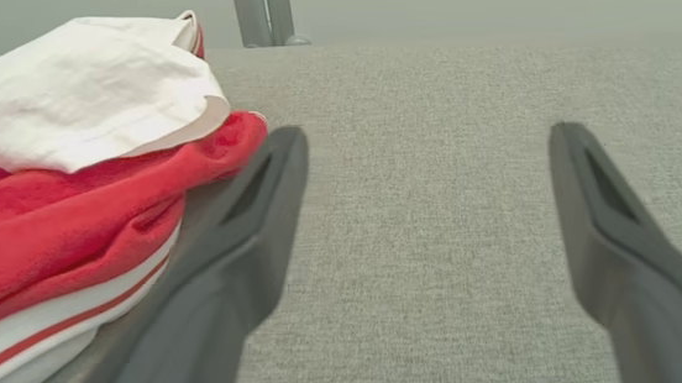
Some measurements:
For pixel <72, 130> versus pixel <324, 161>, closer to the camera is pixel <72, 130>.
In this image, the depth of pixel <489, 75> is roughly 41.7 cm.
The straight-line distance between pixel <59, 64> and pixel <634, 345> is 27.7 cm.
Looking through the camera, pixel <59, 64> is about 28.3 cm away.
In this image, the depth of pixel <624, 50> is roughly 44.5 cm.
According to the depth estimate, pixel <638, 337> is 7.2 cm from the camera.
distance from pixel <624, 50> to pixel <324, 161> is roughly 26.8 cm
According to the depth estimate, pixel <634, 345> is 7.2 cm from the camera.
